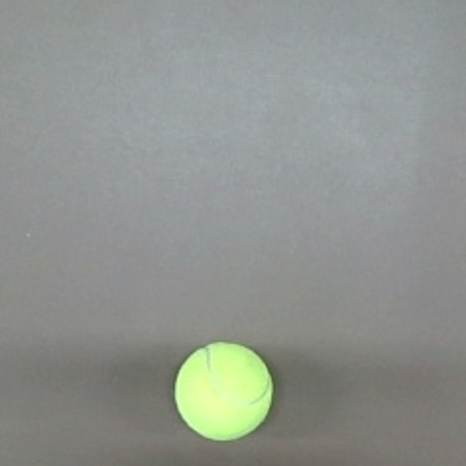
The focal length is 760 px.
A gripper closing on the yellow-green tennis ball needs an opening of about 5.9 cm.
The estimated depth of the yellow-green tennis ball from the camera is 46.2 cm.
